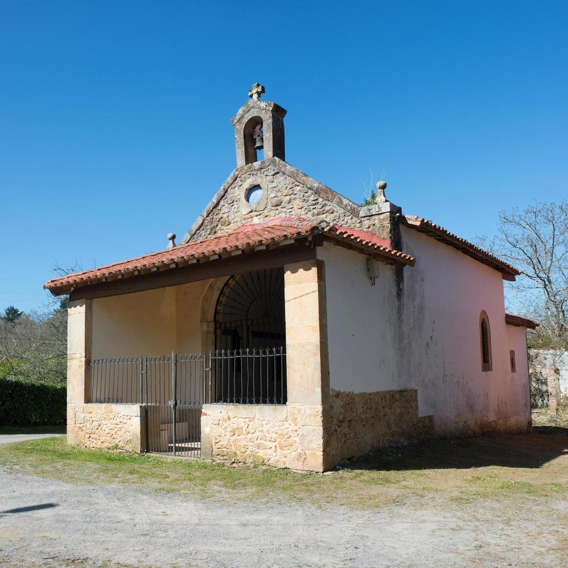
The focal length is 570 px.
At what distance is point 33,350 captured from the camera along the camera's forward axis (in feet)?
68.1

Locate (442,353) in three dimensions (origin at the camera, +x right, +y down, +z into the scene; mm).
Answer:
(3203, 1399, 11523)

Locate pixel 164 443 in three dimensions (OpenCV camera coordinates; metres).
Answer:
(-2.11, 2.81, 10.06)

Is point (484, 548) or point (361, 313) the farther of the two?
point (361, 313)

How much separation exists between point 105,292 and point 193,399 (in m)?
2.90

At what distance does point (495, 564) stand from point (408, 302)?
6.44m

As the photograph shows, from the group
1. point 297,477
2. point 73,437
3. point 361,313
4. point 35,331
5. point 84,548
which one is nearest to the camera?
point 84,548

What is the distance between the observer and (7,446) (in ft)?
36.2

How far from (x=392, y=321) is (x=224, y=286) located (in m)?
3.64

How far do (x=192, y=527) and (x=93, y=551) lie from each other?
39.2 inches

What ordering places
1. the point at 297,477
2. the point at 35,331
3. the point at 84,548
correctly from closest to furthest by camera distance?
the point at 84,548
the point at 297,477
the point at 35,331

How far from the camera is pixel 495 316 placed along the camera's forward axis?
15180mm

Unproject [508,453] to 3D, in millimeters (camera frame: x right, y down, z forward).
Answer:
(4041, 3058, 10289)

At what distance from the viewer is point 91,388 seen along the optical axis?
36.1 feet

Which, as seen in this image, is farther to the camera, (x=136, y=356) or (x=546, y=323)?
(x=546, y=323)

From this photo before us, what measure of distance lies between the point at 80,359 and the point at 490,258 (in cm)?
946

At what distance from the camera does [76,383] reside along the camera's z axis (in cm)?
1100

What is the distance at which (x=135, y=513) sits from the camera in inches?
226

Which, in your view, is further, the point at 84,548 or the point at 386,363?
the point at 386,363

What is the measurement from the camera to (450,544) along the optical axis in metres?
4.62

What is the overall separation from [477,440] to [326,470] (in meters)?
5.46

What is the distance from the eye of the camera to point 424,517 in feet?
18.2

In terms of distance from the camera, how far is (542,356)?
884 inches
